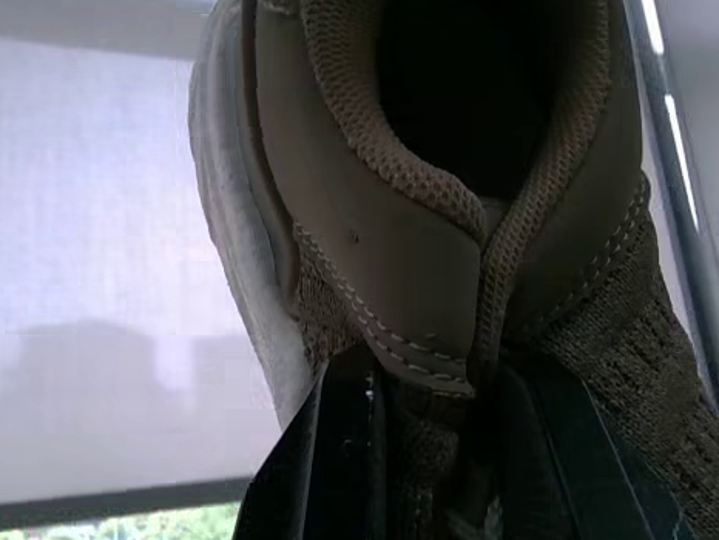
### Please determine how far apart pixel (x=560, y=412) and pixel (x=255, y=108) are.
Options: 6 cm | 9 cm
6 cm

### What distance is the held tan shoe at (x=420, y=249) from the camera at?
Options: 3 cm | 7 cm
7 cm

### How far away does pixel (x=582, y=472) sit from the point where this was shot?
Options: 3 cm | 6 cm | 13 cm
6 cm

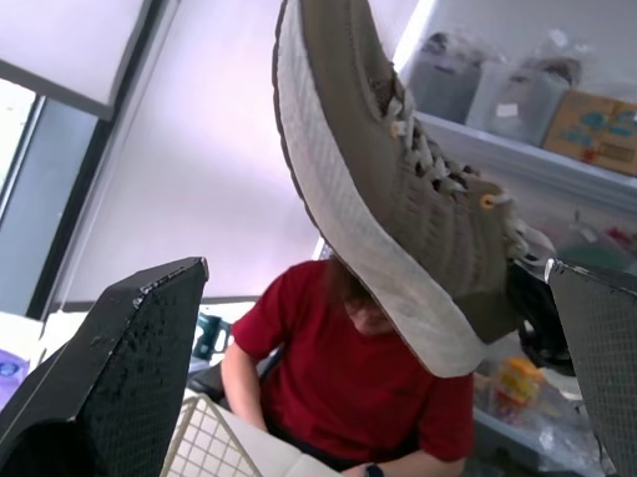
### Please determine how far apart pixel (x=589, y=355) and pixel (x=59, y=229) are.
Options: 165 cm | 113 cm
113 cm

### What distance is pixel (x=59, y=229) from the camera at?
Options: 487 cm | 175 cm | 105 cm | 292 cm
105 cm

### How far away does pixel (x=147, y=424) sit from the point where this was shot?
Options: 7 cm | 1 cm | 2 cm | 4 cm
7 cm

